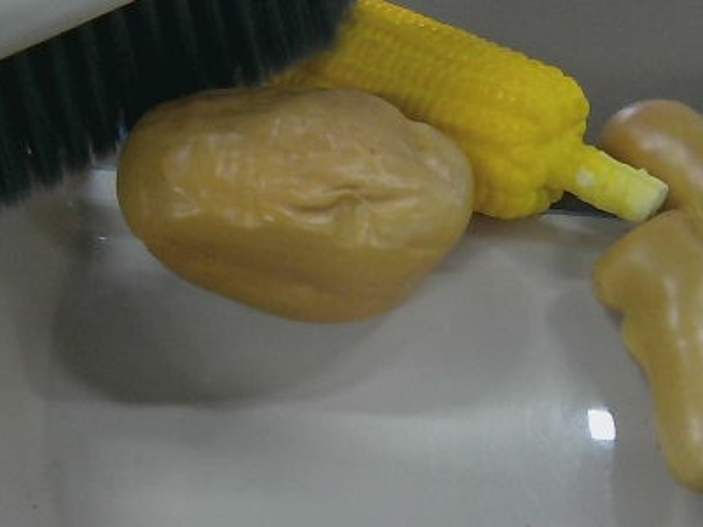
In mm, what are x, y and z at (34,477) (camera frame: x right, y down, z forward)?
(-83, 56, 212)

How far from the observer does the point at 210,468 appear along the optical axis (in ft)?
0.701

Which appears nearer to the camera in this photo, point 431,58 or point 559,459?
point 559,459

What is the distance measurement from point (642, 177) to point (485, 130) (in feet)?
0.156

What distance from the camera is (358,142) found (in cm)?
20.5

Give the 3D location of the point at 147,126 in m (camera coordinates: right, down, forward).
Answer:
(-0.051, -0.034, 0.205)

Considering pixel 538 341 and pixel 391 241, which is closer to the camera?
pixel 391 241

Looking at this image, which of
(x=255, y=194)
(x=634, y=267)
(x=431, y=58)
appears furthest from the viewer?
(x=431, y=58)

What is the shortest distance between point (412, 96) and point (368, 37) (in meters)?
0.026

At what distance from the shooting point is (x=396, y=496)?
20.9 centimetres

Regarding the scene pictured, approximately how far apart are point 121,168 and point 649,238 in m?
0.142

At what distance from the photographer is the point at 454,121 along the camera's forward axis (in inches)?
9.31

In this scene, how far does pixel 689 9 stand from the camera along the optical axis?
13.11 inches

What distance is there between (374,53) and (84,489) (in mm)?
149

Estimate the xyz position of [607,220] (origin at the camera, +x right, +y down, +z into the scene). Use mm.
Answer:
(84, -14, 263)

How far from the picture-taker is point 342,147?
8.02 inches

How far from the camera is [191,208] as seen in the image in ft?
0.649

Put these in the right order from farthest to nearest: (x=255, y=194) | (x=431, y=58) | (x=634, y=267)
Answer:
(x=431, y=58) → (x=634, y=267) → (x=255, y=194)

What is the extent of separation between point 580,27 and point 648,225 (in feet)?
0.428

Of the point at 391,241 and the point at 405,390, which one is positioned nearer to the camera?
the point at 391,241

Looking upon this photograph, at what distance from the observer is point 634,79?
307 mm

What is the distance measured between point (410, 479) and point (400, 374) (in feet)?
0.103

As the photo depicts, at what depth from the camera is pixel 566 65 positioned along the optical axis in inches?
12.29
